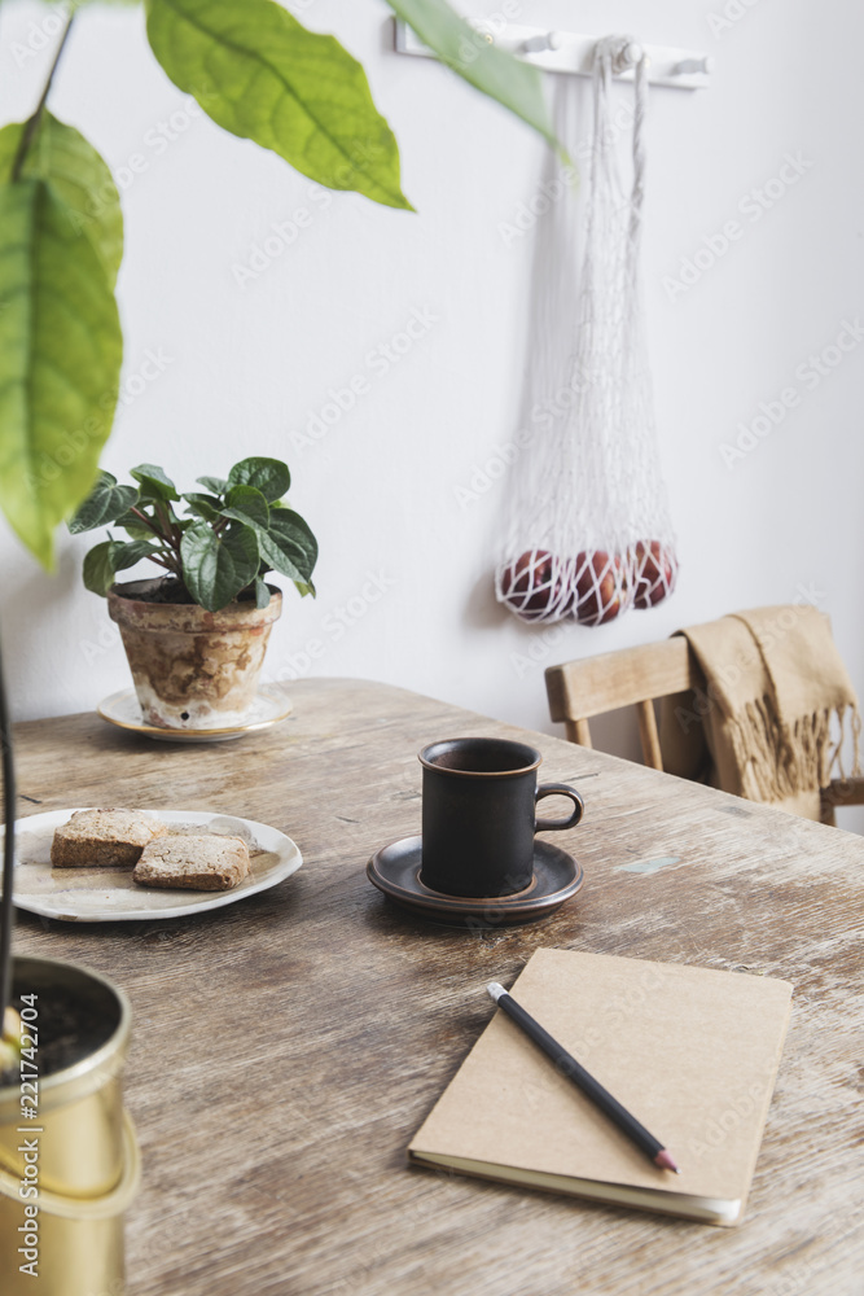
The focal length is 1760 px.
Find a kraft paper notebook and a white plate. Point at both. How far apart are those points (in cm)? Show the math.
Kraft paper notebook: at (641, 1062), depth ≈ 94.1 cm
White plate: at (254, 718), depth ≈ 148.1 cm
Gap in the image plane ≈ 30.8 cm
Depth gap = 148.1 - 94.1 = 54.0 cm
Straight-line distance = √(gap in the image plane² + depth gap²) = √(30.8² + 54.0²) = 62.2 cm
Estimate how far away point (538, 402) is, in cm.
187.8
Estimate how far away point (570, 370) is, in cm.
187.9
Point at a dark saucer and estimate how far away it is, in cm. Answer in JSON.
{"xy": [483, 907], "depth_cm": 108.2}
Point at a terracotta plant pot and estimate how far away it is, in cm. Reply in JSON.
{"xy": [192, 656], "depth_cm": 144.1}
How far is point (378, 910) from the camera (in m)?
1.114
